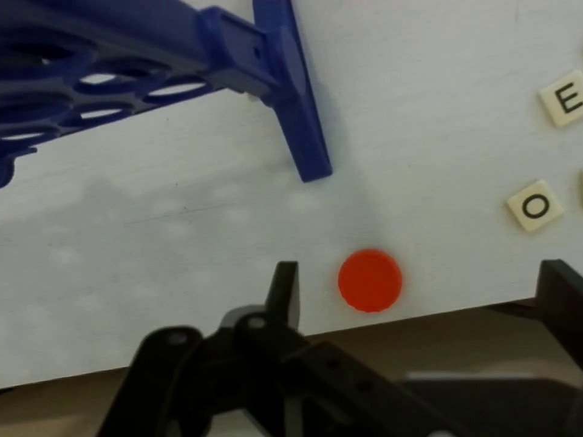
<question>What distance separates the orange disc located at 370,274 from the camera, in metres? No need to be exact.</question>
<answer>0.22 m</answer>
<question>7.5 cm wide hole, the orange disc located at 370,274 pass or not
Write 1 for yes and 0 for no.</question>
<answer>1</answer>
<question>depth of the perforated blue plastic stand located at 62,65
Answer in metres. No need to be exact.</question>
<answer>0.11 m</answer>
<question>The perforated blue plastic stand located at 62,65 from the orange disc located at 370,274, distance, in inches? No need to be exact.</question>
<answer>6 in</answer>
